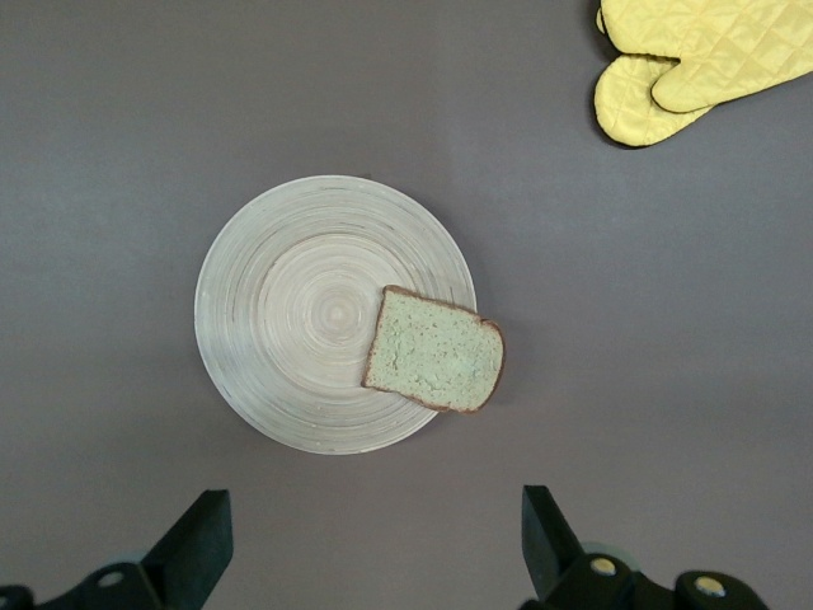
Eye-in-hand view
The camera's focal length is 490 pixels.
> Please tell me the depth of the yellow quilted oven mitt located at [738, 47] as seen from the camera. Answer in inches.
20.0
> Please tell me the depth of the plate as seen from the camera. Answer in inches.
21.7
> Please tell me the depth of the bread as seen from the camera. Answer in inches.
20.3
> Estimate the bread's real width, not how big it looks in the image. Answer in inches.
5.5
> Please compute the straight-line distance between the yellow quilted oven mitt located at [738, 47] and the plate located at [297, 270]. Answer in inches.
20.5
